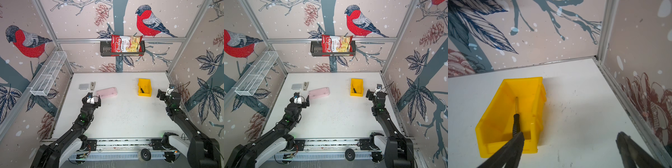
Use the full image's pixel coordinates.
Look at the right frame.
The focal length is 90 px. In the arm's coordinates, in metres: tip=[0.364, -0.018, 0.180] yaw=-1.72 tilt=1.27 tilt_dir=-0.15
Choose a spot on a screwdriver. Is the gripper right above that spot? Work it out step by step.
Screwdriver: pixel (516, 120)
Going straight down, the gripper lands at: (570, 164)
Error right in the image: about -0.153 m
Error up in the image: about 0.089 m
Image right, in the arm's axes = (cos(yaw), sin(yaw)) = (cos(-1.72), sin(-1.72)) = (-0.149, -0.989)
Image up, in the arm's axes = (-sin(yaw), cos(yaw)) = (0.989, -0.149)
Move = error right * image right + error up * image up = -0.153 * (-0.149, -0.989) + 0.089 * (0.989, -0.149) = (0.111, 0.138) m
Goal = tip + move = (0.364, -0.018) + (0.111, 0.138) = (0.475, 0.120) m
Distance to move = sqrt(0.111^2 + 0.138^2) = 0.177 m
Lined up (within 0.02 m)? 0.177 >= 0.02, so no
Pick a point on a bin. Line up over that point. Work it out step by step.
Bin: pixel (495, 110)
Going straight down, the gripper lands at: (570, 164)
Error right in the image: about -0.187 m
Error up in the image: about 0.091 m
Image right, in the arm's axes = (cos(yaw), sin(yaw)) = (cos(-1.72), sin(-1.72)) = (-0.149, -0.989)
Image up, in the arm's axes = (-sin(yaw), cos(yaw)) = (0.989, -0.149)
Move = error right * image right + error up * image up = -0.187 * (-0.149, -0.989) + 0.091 * (0.989, -0.149) = (0.118, 0.171) m
Goal = tip + move = (0.364, -0.018) + (0.118, 0.171) = (0.482, 0.153) m
Distance to move = sqrt(0.118^2 + 0.171^2) = 0.208 m
Lined up already (within 0.02 m)? 0.208 >= 0.02, so no
